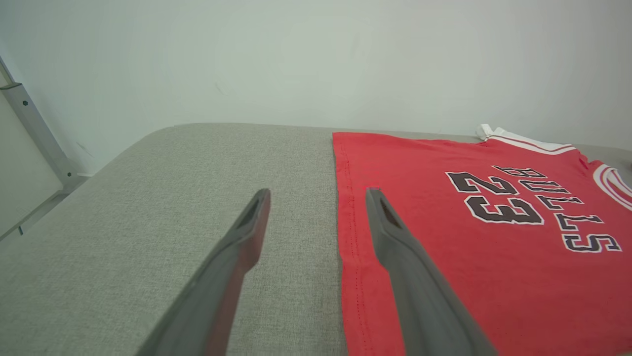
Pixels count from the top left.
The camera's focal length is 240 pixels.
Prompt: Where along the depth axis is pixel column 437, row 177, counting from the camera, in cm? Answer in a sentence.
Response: In camera coordinates, pixel column 437, row 177 has a depth of 29 centimetres.

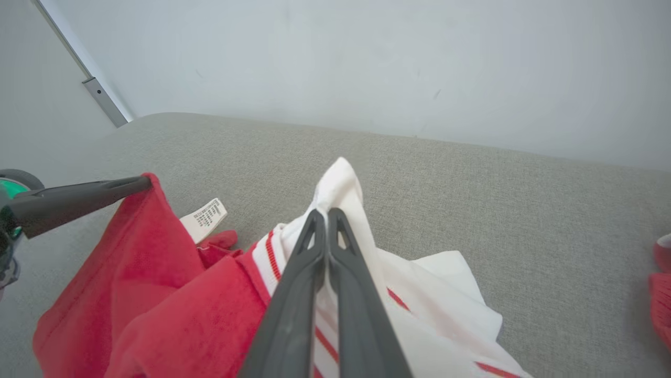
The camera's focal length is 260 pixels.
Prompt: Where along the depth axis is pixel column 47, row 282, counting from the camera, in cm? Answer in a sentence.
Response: In camera coordinates, pixel column 47, row 282 has a depth of 25 centimetres.

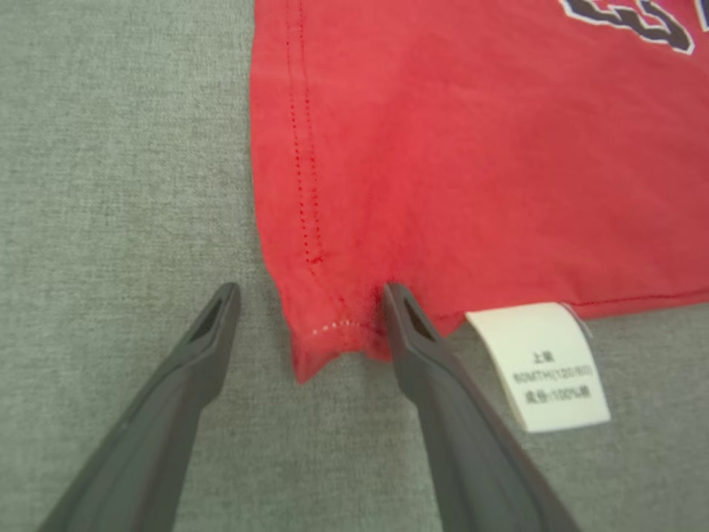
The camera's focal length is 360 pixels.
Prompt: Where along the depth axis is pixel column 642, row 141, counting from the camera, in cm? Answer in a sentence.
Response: In camera coordinates, pixel column 642, row 141 has a depth of 15 centimetres.

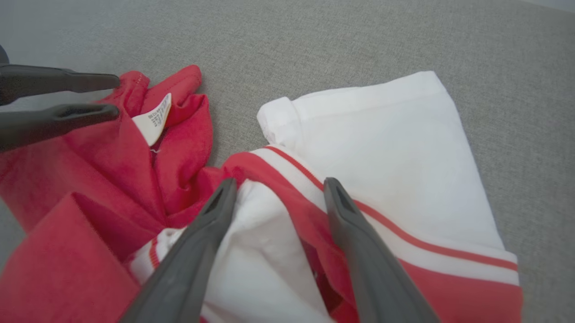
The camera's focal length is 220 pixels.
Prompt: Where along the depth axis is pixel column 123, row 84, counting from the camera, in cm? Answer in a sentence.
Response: In camera coordinates, pixel column 123, row 84 has a depth of 16 centimetres.

